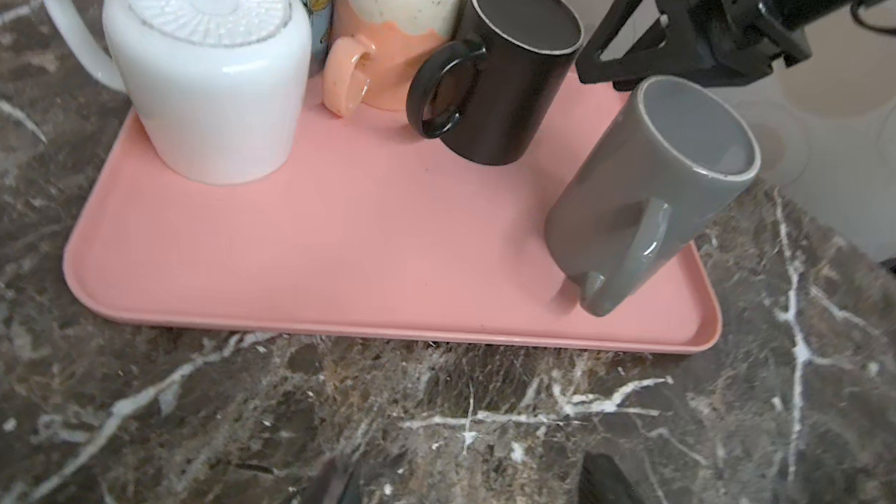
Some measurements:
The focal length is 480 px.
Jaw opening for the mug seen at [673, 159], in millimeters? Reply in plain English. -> Somewhere near 72mm.
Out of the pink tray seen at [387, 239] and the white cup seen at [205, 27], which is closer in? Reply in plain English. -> Going with the white cup.
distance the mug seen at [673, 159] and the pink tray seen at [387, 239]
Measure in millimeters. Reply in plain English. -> It comes to 166mm.
